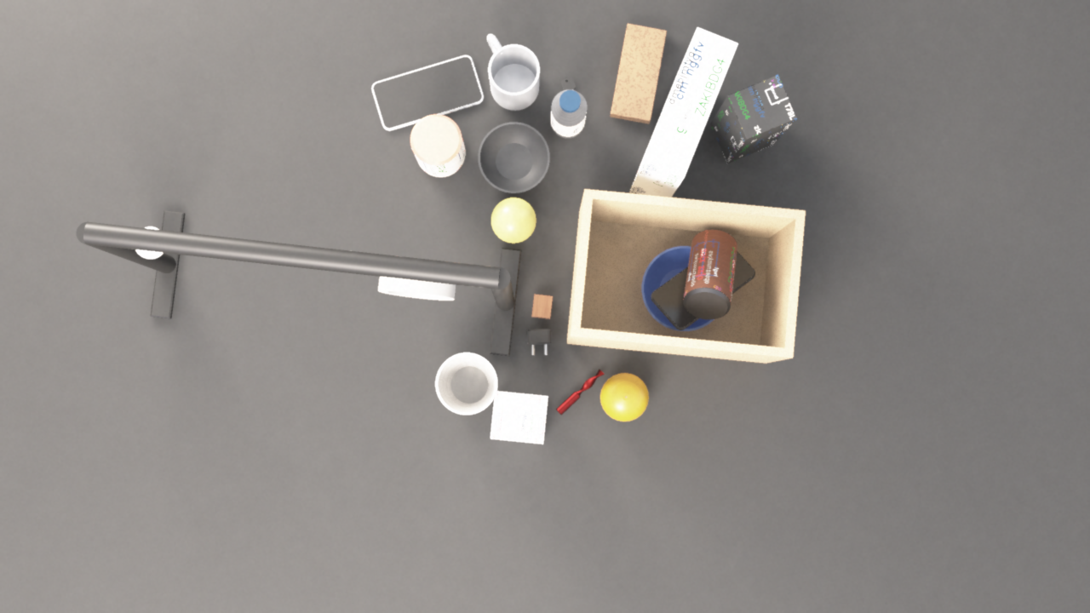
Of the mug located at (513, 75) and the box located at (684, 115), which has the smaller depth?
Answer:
The box.
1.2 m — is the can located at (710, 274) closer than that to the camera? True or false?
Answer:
False.
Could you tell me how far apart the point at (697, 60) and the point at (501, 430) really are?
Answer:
0.56 m.
